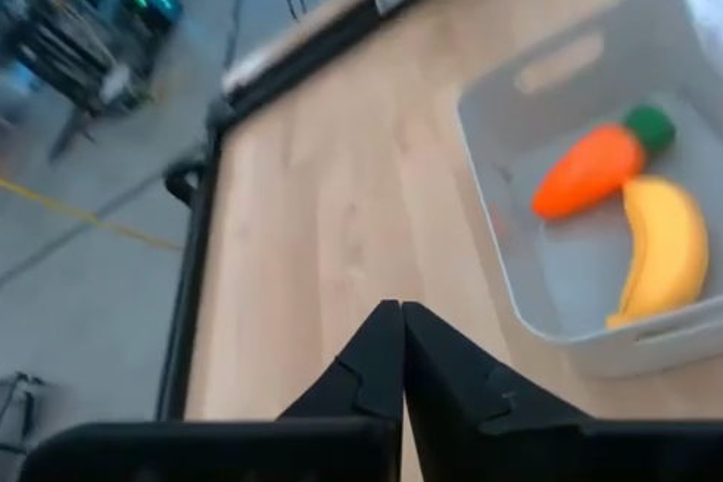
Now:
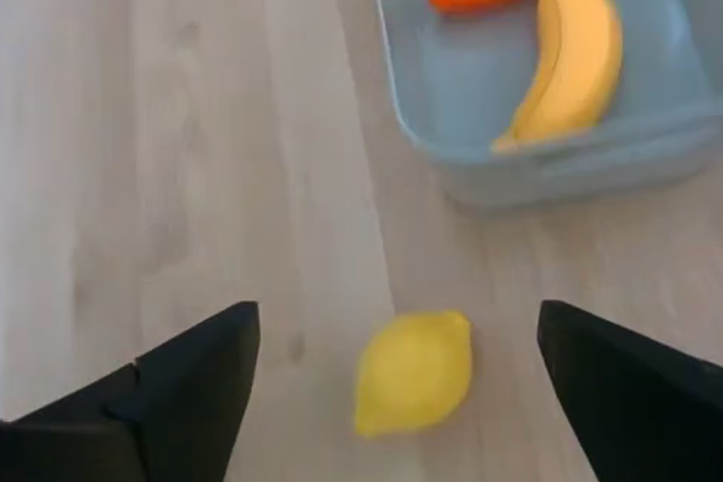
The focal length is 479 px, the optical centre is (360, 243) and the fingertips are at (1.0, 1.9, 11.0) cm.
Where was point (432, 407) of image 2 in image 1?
out of view
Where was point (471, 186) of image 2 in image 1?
[594, 359]
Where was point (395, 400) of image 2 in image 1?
out of view
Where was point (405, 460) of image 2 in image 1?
out of view
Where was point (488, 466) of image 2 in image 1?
out of view
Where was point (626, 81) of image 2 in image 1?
[719, 254]
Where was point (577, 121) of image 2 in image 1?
[676, 296]
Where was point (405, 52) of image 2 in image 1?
[521, 252]
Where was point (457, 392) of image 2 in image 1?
out of view
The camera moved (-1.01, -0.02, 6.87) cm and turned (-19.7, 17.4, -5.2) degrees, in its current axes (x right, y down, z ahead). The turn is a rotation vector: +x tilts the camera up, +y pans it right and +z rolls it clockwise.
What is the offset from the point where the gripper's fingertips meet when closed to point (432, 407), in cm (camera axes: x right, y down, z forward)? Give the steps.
Match in image 1: out of view, so can't triangulate
Depth: about 17.9 cm
Right of the camera = (x - centre x) * depth / focal length = (432 - 360) * 17.9 / 479 = 2.7 cm
Down from the camera = (y - centre y) * depth / focal length = (407 - 243) * 17.9 / 479 = 6.1 cm
Offset = (right, down, depth) - fingertips = (2.7, 6.1, 17.9) - (1.0, 1.9, 11.0) = (1.7, 4.2, 6.9) cm
Would the fingertips close on that exact spot? no
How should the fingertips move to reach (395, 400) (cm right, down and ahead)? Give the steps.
Match in image 1: out of view, so can't triangulate
Depth: about 17.8 cm
Right of the camera = (x - centre x) * depth / focal length = (395 - 360) * 17.8 / 479 = 1.3 cm
Down from the camera = (y - centre y) * depth / focal length = (400 - 243) * 17.8 / 479 = 5.8 cm
Offset = (right, down, depth) - fingertips = (1.3, 5.8, 17.8) - (1.0, 1.9, 11.0) = (0.3, 3.9, 6.8) cm
Would the fingertips close on that exact spot? no
